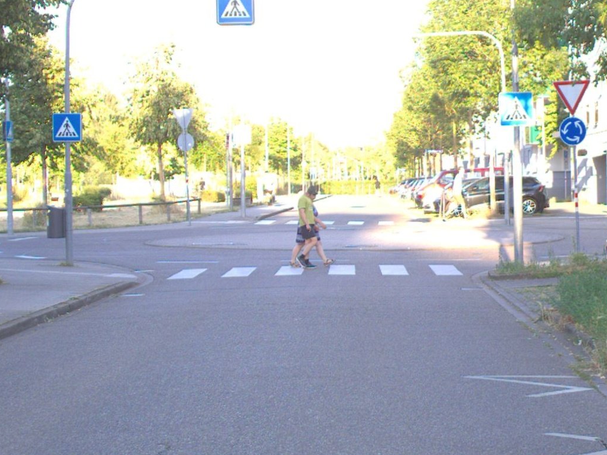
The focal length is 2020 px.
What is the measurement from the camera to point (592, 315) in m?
20.9

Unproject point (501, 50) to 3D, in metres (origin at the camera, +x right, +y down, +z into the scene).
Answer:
(7.10, -6.33, 72.44)

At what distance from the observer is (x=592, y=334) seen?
19705 millimetres

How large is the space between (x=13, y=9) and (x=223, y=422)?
17261 mm

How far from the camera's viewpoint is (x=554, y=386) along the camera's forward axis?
1547cm

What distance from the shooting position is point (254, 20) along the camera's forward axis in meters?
43.0

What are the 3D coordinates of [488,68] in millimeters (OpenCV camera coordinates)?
(6294, -5371, 68532)

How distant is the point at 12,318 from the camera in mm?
23395

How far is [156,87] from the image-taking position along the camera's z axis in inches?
2910

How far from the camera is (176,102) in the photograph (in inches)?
2914

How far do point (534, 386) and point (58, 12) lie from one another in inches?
682

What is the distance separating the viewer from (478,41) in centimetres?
6885

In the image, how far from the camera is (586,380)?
15875 mm

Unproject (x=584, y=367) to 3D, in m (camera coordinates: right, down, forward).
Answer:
(2.37, 1.17, 16.98)

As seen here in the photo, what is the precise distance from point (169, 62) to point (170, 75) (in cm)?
107
